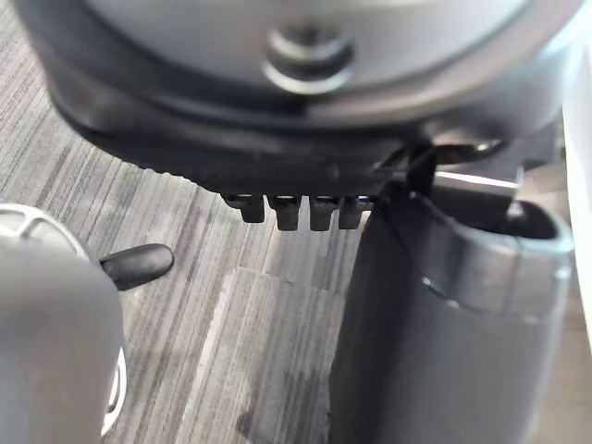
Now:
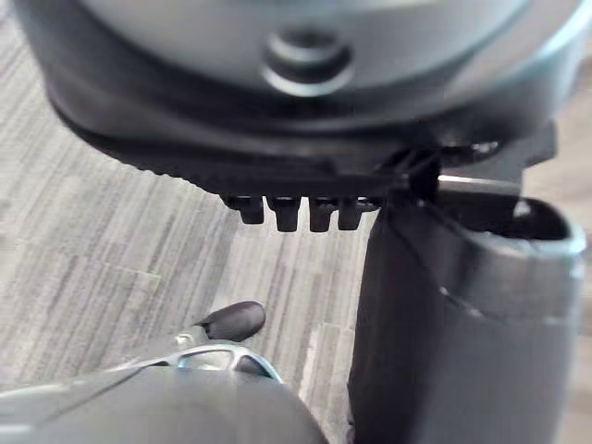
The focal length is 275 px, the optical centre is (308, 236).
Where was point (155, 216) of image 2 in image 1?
[41, 144]
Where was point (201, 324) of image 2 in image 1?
[99, 261]
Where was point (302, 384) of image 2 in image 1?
[211, 324]
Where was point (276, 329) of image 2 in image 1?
[187, 273]
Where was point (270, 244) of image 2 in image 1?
[181, 184]
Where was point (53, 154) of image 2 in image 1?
out of view
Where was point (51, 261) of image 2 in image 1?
out of view
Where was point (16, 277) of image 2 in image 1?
out of view
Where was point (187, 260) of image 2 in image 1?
[80, 195]
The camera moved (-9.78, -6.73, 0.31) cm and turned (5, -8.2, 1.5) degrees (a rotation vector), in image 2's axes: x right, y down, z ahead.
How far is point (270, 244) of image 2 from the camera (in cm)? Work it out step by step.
In image 1: (181, 184)
Lens distortion: small
Without the rotation = (181, 184) rotated by (-5, 8.2, -1.5) degrees = (226, 213)
Disparity in x = 226 - 270 = -44 px
Pixels from centre = 226 - 308 = -82 px
Depth = (focal length × move right - pixels from centre × move ahead) / disparity = (275 × (-9.78) - (-82) × 0.31) / (-44) = (-2689.5 - (-25.42)) / (-44) = -2664.08 / (-44) = 60.5 cm
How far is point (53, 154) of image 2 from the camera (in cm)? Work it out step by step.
In image 1: out of view, so can't triangulate
Estimated depth ≈ 54.0 cm
